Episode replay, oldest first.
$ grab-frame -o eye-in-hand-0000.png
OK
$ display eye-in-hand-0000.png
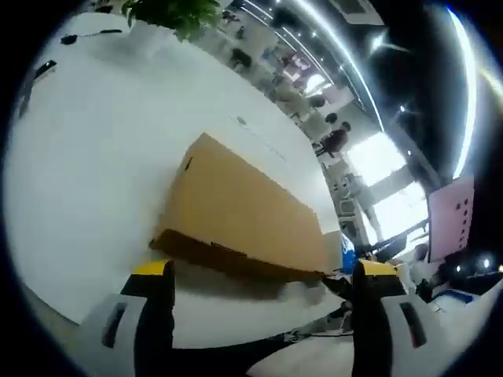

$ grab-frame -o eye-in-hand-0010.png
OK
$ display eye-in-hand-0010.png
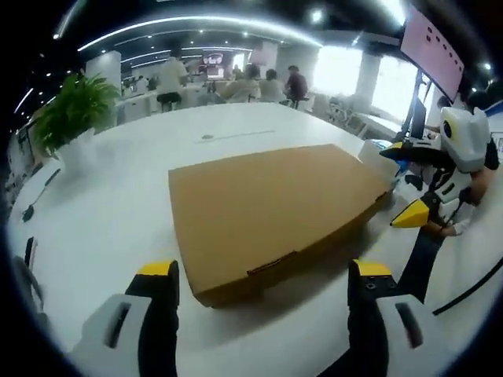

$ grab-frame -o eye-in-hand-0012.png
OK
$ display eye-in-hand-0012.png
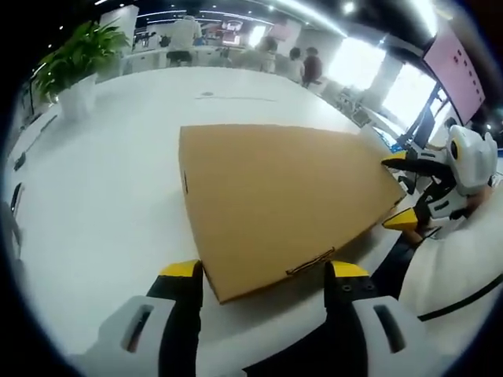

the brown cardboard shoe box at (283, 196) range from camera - 12.5 cm
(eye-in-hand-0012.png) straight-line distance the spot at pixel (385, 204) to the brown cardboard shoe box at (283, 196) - 14.4 cm
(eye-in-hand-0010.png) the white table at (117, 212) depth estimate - 22.8 cm
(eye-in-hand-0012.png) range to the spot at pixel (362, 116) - 181.4 cm
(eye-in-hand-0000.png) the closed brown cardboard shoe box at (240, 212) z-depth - 19.6 cm
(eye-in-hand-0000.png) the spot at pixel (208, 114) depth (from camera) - 40.6 cm
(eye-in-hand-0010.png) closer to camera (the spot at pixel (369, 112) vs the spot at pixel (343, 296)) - the spot at pixel (343, 296)
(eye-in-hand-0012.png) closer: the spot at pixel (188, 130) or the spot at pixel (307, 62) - the spot at pixel (188, 130)
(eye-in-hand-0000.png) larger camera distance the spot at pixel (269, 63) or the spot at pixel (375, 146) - the spot at pixel (375, 146)
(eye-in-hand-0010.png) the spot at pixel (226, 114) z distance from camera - 74.0 cm
